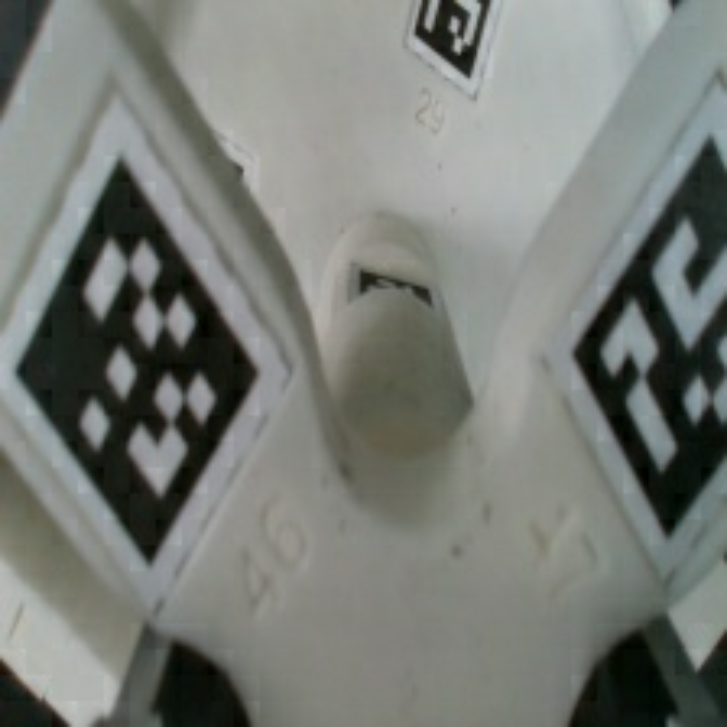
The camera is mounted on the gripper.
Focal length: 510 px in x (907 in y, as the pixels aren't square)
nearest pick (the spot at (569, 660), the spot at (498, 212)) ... spot at (569, 660)
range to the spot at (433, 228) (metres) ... 0.17
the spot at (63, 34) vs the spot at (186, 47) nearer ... spot at (63, 34)
